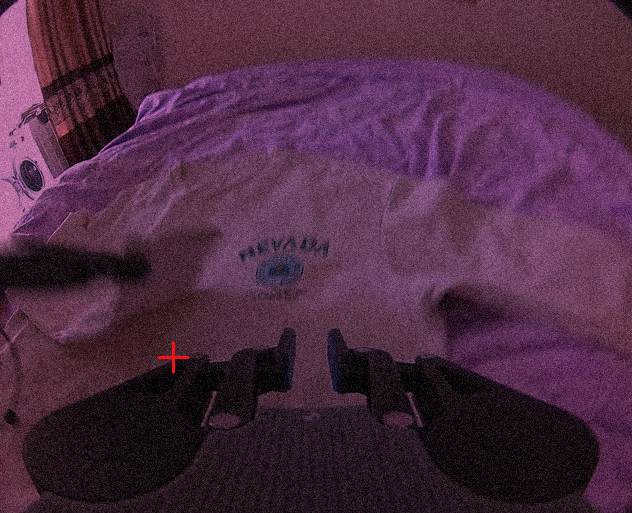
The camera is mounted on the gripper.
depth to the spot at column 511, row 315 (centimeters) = 20.1
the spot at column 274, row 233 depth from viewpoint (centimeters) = 32.9
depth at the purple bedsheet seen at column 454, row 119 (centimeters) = 47.2
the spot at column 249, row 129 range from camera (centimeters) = 50.9
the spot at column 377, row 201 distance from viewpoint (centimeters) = 34.0
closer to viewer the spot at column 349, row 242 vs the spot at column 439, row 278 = spot at column 439, row 278
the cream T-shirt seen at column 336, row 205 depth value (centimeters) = 34.5
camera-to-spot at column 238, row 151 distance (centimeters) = 45.7
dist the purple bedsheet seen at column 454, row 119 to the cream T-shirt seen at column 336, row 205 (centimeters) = 34.9
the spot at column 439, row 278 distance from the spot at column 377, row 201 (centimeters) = 14.8
